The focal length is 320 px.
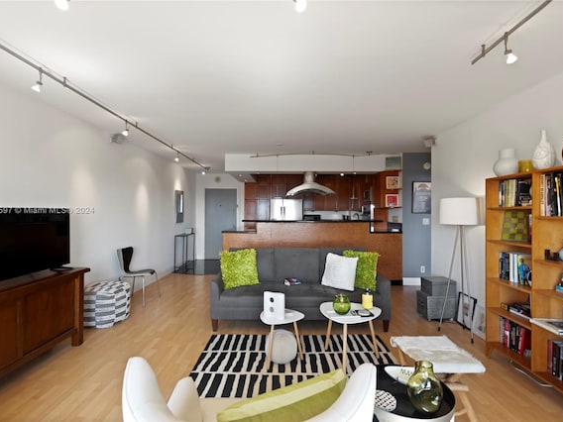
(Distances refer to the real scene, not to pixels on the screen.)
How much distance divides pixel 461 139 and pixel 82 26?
4.11 meters

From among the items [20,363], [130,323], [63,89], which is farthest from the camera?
[130,323]

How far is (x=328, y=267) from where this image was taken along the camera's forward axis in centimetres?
415

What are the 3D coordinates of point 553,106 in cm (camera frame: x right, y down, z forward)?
(232, -89, 272)

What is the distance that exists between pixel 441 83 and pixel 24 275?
4.17 m

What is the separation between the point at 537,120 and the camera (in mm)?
2892

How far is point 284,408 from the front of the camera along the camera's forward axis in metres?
0.94

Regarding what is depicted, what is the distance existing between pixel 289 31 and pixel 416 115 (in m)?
2.33

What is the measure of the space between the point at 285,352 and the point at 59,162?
3.29 m

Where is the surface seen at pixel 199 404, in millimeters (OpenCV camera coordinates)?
(-379, 898, 1495)

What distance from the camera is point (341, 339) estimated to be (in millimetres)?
3537

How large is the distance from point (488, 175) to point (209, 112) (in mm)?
3218

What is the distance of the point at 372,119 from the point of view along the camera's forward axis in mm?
3970

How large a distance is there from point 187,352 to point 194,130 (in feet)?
9.47

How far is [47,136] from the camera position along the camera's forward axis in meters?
3.53

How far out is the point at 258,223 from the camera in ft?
18.8

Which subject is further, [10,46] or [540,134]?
[540,134]

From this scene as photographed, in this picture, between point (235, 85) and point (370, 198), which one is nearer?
point (235, 85)

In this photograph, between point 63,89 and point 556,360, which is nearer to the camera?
point 556,360

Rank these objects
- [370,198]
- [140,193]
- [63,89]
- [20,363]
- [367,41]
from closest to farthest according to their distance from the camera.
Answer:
1. [367,41]
2. [20,363]
3. [63,89]
4. [140,193]
5. [370,198]

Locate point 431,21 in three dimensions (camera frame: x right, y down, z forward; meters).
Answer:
(0.91, -1.15, 1.95)

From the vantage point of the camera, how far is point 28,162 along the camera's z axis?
3.29 metres

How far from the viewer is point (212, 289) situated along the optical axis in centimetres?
371
